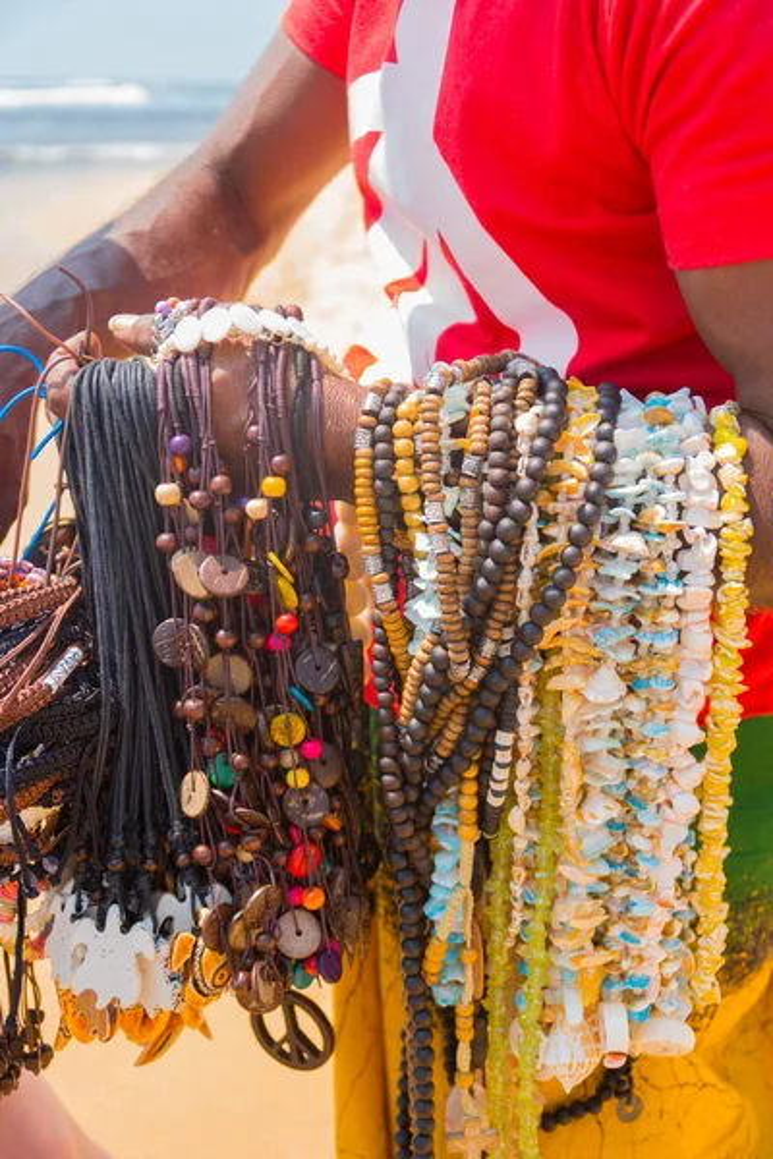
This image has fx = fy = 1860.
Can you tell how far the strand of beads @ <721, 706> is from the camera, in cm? 94.7 centimetres
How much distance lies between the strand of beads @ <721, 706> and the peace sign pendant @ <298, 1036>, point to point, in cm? 33.2 centimetres
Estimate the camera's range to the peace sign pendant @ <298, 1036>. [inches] 42.8 inches
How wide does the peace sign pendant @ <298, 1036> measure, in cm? 5.1 centimetres
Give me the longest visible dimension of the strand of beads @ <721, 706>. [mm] 304 millimetres
